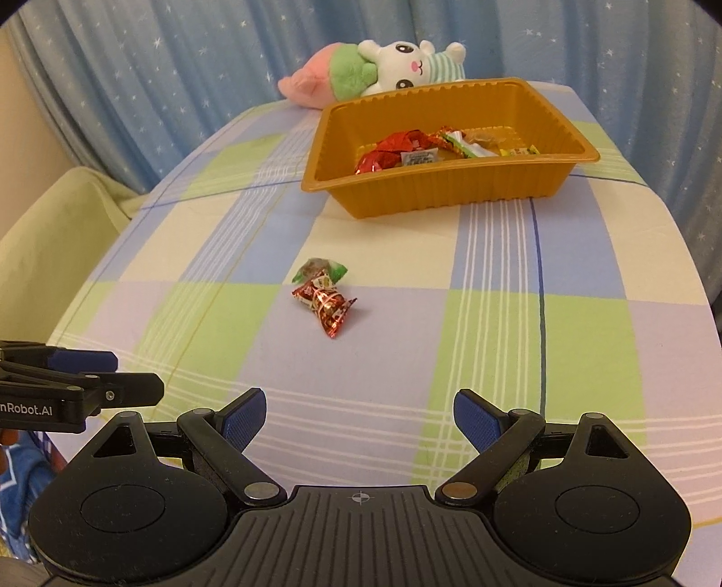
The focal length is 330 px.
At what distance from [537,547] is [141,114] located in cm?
140.2

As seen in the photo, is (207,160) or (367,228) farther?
(207,160)

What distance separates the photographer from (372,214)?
12.81 inches

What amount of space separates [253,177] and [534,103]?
1.304ft

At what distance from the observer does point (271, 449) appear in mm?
209

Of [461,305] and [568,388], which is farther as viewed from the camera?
[461,305]

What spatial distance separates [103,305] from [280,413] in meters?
0.350

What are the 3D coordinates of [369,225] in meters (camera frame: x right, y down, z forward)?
(0.010, -0.085, 0.324)

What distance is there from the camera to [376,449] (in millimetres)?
194

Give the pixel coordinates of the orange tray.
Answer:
(433,199)

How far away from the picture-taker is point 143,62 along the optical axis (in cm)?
69.1

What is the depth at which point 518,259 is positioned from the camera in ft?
0.835

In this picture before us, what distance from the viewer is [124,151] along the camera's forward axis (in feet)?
3.358

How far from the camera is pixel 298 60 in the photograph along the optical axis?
26.59 inches

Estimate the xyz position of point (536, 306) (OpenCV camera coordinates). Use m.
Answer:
(0.130, -0.004, 0.225)

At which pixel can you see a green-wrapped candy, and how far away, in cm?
(321,270), 27.5 cm

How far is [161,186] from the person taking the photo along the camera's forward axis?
22.27 inches

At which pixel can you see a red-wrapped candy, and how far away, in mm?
[327,307], 250 mm

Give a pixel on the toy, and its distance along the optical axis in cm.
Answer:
[370, 68], 47.3 cm

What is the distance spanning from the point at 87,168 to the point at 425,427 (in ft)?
5.194

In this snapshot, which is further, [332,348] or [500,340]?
[332,348]
